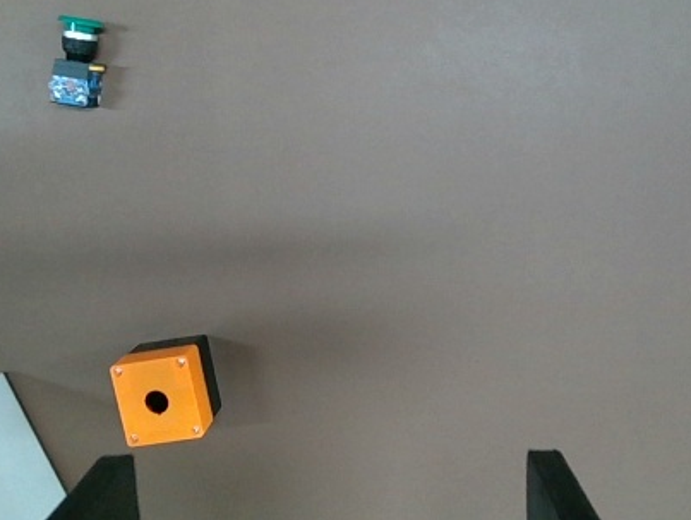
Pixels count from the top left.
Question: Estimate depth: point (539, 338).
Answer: 62.7 cm.

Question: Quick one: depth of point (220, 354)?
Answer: 65.9 cm.

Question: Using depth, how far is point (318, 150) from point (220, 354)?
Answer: 22.1 cm.

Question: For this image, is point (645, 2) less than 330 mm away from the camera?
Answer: No.

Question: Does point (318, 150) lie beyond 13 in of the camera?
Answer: Yes.

